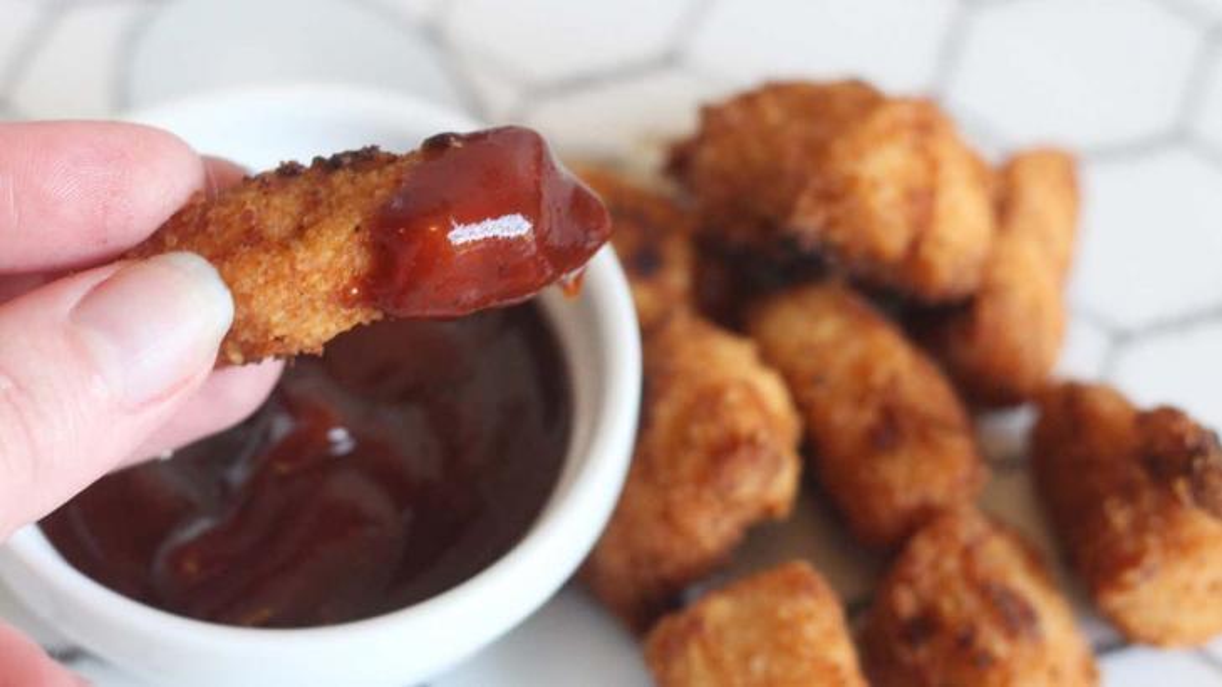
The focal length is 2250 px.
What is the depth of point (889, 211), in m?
0.282
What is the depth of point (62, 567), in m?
0.241
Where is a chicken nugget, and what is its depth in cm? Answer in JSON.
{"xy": [388, 238], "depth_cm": 22.1}
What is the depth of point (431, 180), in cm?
22.0
